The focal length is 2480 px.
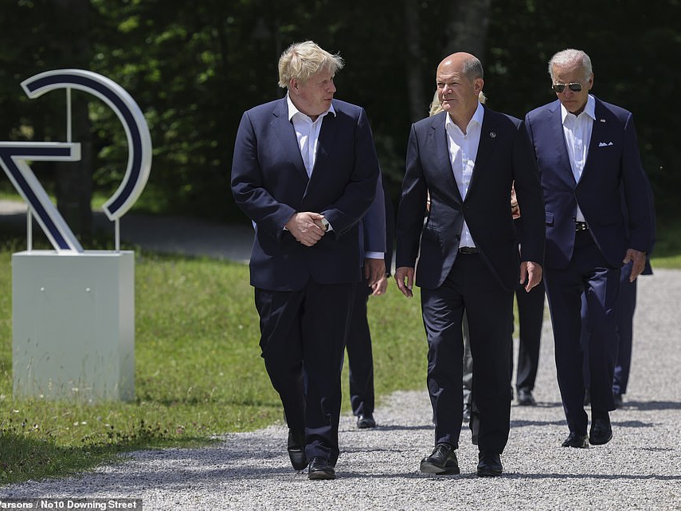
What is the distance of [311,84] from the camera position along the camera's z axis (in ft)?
38.5

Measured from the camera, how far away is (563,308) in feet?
45.0

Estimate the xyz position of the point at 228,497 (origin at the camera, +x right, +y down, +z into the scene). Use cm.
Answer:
(-48, 103, 1063)

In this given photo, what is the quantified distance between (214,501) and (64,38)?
29954 mm

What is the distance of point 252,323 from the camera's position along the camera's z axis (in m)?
26.2

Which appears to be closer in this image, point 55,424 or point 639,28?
point 55,424

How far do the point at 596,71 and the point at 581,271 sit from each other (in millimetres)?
35005

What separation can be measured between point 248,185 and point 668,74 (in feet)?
122

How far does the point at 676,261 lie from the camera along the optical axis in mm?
40311

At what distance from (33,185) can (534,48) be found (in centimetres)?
3291

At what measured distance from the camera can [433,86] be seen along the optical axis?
48729 millimetres

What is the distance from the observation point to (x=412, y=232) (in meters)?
12.1

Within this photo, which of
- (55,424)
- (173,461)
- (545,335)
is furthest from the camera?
(545,335)

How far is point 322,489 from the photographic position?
10953mm

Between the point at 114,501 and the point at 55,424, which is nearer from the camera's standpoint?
the point at 114,501

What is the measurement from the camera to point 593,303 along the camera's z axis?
13.7 m

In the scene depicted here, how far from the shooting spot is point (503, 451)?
1300cm

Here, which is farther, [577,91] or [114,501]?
[577,91]

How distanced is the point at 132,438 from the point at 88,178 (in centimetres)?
2793

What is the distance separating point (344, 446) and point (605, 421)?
157cm

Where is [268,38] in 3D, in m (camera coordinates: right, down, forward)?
(-1.52, -4.53, 51.87)

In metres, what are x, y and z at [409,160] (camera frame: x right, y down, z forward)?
(0.34, -0.46, 12.08)

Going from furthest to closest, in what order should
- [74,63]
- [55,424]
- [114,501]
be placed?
1. [74,63]
2. [55,424]
3. [114,501]
